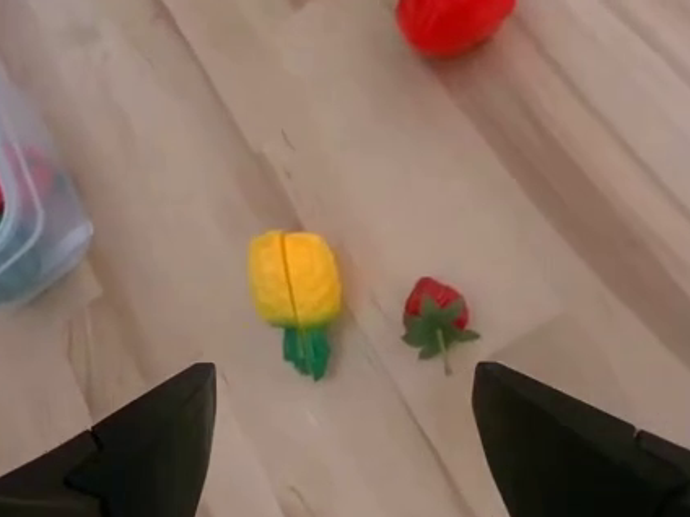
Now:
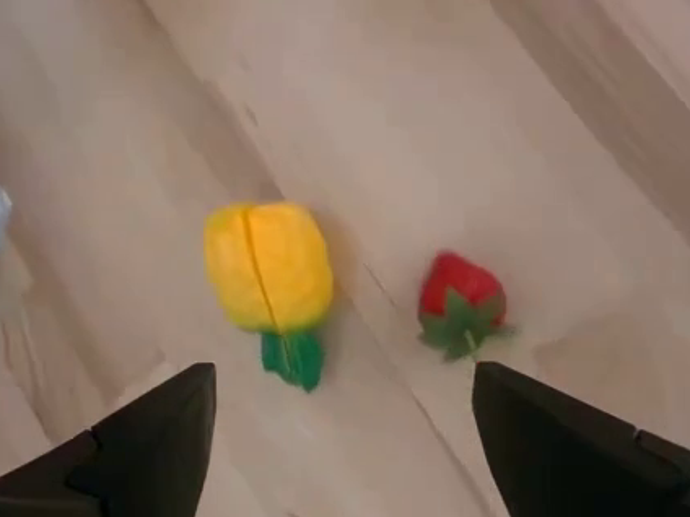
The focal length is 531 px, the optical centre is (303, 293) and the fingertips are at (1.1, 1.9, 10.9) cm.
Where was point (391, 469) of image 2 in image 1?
[377, 448]
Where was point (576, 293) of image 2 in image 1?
[520, 311]
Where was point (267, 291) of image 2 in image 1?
[293, 292]
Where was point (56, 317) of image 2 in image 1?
[115, 320]
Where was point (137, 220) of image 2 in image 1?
[192, 247]
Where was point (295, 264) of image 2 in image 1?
[316, 273]
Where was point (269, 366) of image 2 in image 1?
[287, 356]
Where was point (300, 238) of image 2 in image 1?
[320, 256]
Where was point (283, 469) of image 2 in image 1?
[290, 447]
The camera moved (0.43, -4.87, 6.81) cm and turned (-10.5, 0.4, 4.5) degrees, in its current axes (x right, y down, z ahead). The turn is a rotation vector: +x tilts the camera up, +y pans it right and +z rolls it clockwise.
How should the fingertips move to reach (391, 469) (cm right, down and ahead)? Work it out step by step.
In image 1: (377, 448)
Lens distortion: small
With the camera's turn undone = (377, 448) rotated by (10.5, -0.4, -4.5) degrees = (379, 341)
Shift in y = 341 − 469 = -128 px
Pixels from centre = 341 − 293 = 48 px
Depth = (focal length × move down − pixels from centre × move ahead) ÷ shift = (531 × (-4.87) − 48 × 6.81) ÷ (-128) = (-2585.97 − 326.88) ÷ (-128) = -2912.85 ÷ (-128) = 22.8 cm
Right of the camera = (x − centre x) × depth ÷ focal length = (391 − 303) × 22.8 ÷ 531 = 3.8 cm
Down from the camera = (y − centre y) × depth ÷ focal length = (469 − 293) × 22.8 ÷ 531 = 7.6 cm
Offset = (right, down, depth) − fingertips = (3.8, 7.6, 22.8) − (1.1, 1.9, 10.9) = (2.7, 5.7, 11.9) cm
Between the fingers? no
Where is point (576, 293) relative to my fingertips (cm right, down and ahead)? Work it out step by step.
In image 1: (520, 311)
Lens distortion: small
With the camera's turn undone = (520, 311) rotated by (10.5, -0.4, -4.5) degrees = (515, 196)
Shift in y = 196 − 293 = -97 px
Pixels from centre = 196 − 293 = -97 px
Depth = (focal length × move down − pixels from centre × move ahead) ÷ shift = (531 × (-4.87) − (-97) × 6.81) ÷ (-97) = (-2585.97 − (-660.57)) ÷ (-97) = -1925.4 ÷ (-97) = 19.8 cm
Right of the camera = (x − centre x) × depth ÷ focal length = (576 − 303) × 19.8 ÷ 531 = 10.2 cm
Down from the camera = (y − centre y) × depth ÷ focal length = (293 − 293) × 19.8 ÷ 531 = 0.0 cm
Offset = (right, down, depth) − fingertips = (10.2, 0.0, 19.8) − (1.1, 1.9, 10.9) = (9.1, -1.9, 8.9) cm
Between the fingers? no
